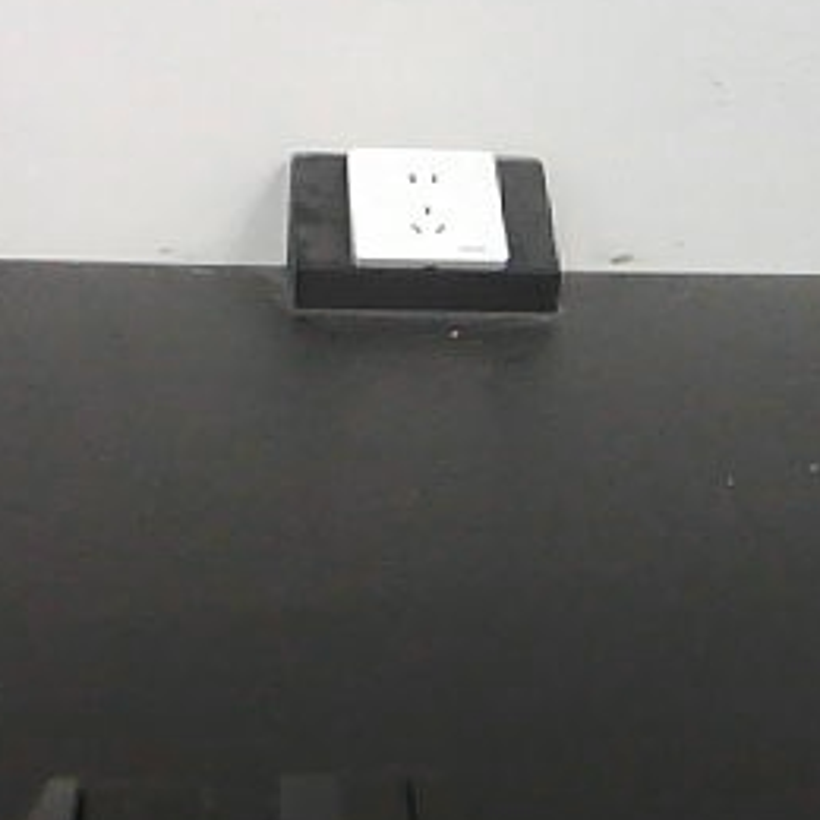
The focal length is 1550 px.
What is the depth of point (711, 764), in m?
0.45
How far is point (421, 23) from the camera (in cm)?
86.8
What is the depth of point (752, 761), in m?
0.45
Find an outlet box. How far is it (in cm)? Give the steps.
Pixel: (424, 206)
Edge pixels: (351, 209), (499, 209)
Size in pixels = 499 − 351 = 148 px
Physical size ≈ 8.2 cm
Distance from the camera = focal length × physical size ÷ size in pixels = 1550 × 8.2 ÷ 148 = 85.9 cm
